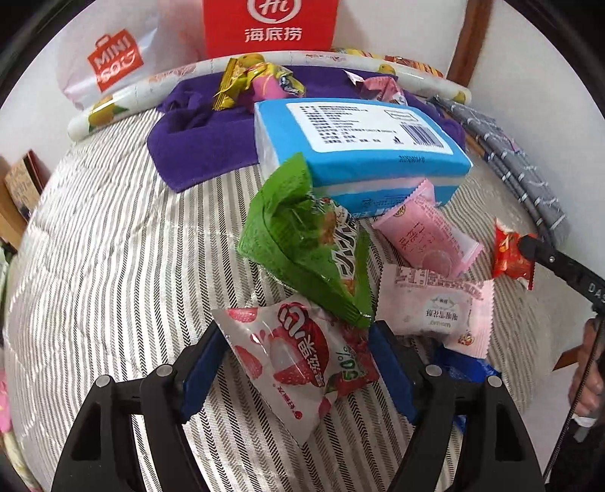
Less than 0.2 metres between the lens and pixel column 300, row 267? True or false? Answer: true
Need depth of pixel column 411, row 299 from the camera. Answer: 0.120 metres
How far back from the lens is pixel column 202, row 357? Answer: 0.080 metres
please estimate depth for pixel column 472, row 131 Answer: 0.259 metres
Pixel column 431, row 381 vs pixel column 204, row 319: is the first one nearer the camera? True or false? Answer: true
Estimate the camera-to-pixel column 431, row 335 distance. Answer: 0.112 metres
